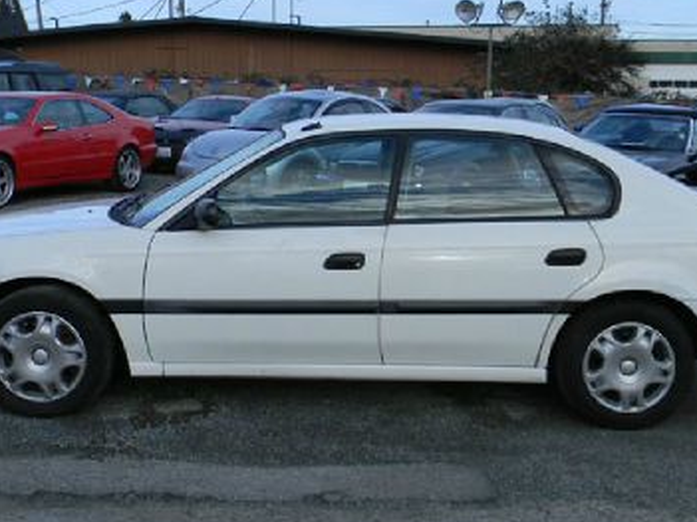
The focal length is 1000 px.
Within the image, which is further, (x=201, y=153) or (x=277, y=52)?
(x=277, y=52)

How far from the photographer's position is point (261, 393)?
17.4 feet

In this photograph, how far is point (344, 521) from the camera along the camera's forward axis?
3.88 metres

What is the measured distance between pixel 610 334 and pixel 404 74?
1378 inches

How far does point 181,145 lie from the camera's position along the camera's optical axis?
1673cm

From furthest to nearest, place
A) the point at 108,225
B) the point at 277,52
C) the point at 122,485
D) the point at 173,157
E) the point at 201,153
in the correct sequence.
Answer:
1. the point at 277,52
2. the point at 173,157
3. the point at 201,153
4. the point at 108,225
5. the point at 122,485

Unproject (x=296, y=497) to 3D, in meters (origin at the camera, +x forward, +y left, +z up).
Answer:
(4.09, 0.21, -0.96)

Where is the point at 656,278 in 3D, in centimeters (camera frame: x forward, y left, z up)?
(465, -144, -8)

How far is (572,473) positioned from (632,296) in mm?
928

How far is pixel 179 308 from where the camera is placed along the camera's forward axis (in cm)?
472

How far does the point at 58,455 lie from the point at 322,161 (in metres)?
1.80

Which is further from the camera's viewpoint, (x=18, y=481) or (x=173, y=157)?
(x=173, y=157)

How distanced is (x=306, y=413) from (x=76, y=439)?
1107 mm

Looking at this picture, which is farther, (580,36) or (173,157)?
(580,36)

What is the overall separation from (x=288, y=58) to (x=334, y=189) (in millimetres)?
33459

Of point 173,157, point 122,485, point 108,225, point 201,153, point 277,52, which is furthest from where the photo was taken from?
point 277,52

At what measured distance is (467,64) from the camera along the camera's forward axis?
39.9 meters

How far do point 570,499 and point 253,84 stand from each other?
2768cm

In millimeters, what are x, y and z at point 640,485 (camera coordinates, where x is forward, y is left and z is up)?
(4228, -1234, -947)

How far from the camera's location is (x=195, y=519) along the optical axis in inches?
153

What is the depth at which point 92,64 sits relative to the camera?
38.0m

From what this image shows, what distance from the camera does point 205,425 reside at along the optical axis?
4.86 meters

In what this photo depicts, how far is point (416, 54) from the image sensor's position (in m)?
39.2
